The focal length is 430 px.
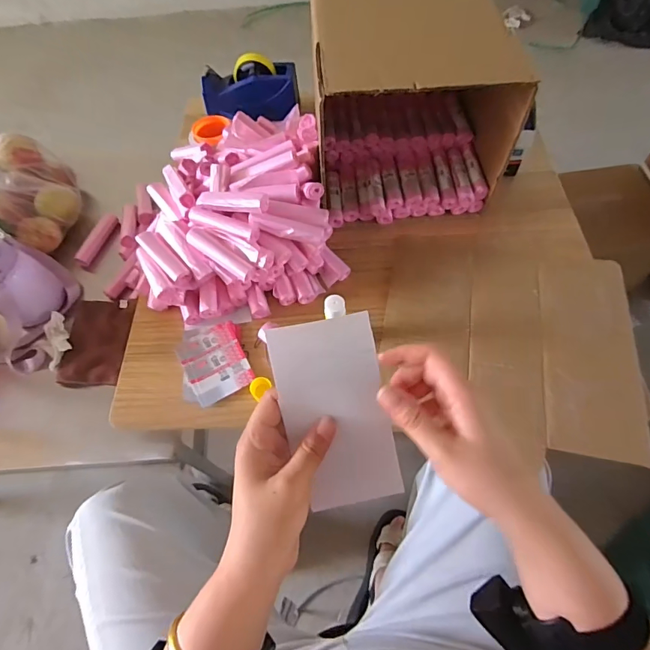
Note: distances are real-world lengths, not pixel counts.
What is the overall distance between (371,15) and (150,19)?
190.3cm

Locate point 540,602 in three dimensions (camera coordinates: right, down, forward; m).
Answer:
(0.144, 0.184, 0.299)

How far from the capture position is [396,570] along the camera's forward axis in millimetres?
551

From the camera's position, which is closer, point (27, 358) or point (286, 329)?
point (286, 329)

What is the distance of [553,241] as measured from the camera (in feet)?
2.46

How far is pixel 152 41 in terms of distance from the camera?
84.50 inches

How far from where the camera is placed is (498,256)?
2.428 feet

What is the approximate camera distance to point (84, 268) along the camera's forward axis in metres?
0.83

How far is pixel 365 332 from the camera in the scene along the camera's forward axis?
12.53 inches

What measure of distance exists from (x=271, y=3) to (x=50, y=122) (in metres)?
1.20

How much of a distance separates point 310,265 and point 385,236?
159mm

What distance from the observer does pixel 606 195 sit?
1.26 m

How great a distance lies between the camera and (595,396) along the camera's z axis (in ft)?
1.99

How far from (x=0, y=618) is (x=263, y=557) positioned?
112.6 cm

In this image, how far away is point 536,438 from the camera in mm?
587

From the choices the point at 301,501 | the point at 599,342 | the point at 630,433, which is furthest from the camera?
the point at 599,342

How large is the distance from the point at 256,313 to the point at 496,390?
0.38 m

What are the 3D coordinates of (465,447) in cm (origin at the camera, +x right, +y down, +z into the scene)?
(9.5, 8.2, 29.5)

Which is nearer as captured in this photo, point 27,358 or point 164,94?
point 27,358

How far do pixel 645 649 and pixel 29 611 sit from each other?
120.1cm

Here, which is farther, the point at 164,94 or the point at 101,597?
the point at 164,94

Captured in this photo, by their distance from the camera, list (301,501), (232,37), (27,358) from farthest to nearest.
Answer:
(232,37) → (27,358) → (301,501)

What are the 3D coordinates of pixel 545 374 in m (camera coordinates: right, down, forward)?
(0.319, 0.069, 0.629)
